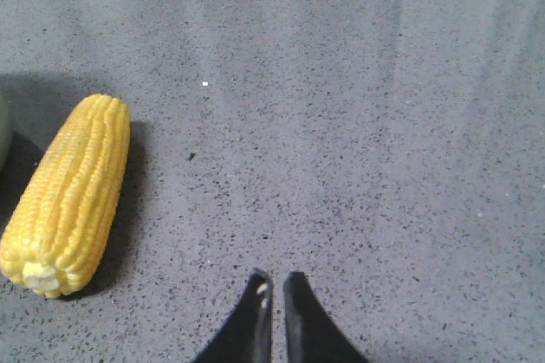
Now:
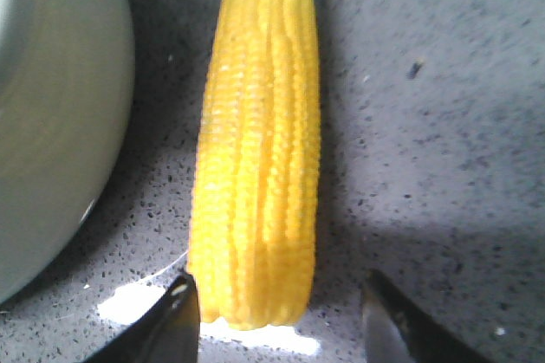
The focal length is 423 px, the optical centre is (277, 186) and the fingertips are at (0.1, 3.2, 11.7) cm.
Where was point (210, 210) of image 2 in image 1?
[28, 196]
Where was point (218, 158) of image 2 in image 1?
[42, 169]
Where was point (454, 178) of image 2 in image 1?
[209, 204]
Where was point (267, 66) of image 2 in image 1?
[86, 130]
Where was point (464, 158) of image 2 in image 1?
[216, 193]
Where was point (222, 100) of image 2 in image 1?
[54, 147]
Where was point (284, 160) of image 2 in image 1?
[87, 172]
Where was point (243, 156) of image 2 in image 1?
[59, 166]
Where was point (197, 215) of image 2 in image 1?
[19, 201]
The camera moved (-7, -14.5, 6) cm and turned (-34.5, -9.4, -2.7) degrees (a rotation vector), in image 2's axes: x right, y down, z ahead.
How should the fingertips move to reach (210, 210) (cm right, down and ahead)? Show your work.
In image 1: (28, 196)
Lens distortion: small
Without the rotation = (28, 196) rotated by (34.5, 9.4, 2.7) degrees = (84, -91)
Shift in y = -91 − 210 = -301 px
Pixels from centre = -91 − 186 = -277 px
Depth = (focal length × move down − pixels from centre × move ahead) / shift = (423 × (-14.5) − (-277) × 6) / (-301) = (-6133.5 − (-1662)) / (-301) = -4471.5 / (-301) = 14.9 cm
Right of the camera = (x − centre x) × depth / focal length = (210 − 277) × 14.9 / 423 = -2.4 cm
Down from the camera = (y − centre y) × depth / focal length = (210 − 186) × 14.9 / 423 = 0.8 cm
From the fingertips = (right, down, depth) − fingertips = (-2.4, 0.8, 14.9) − (0.1, 3.2, 11.7) = (-2.5, -2.4, 3.2) cm
Between the fingers? no
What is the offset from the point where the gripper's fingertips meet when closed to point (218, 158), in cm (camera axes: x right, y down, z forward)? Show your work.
In image 1: (42, 169)
Lens distortion: small
Without the rotation = (42, 169) rotated by (34.5, 9.4, 2.7) degrees = (91, -128)
Shift in y = -128 − 158 = -286 px
Pixels from centre = -128 − 186 = -314 px
Depth = (focal length × move down − pixels from centre × move ahead) / shift = (423 × (-14.5) − (-314) × 6) / (-286) = (-6133.5 − (-1884)) / (-286) = -4249.5 / (-286) = 14.9 cm
Right of the camera = (x − centre x) × depth / focal length = (218 − 277) × 14.9 / 423 = -2.1 cm
Down from the camera = (y − centre y) × depth / focal length = (158 − 186) × 14.9 / 423 = -1.0 cm
From the fingertips = (right, down, depth) − fingertips = (-2.1, -1.0, 14.9) − (0.1, 3.2, 11.7) = (-2.2, -4.2, 3.2) cm
Between the fingers? no
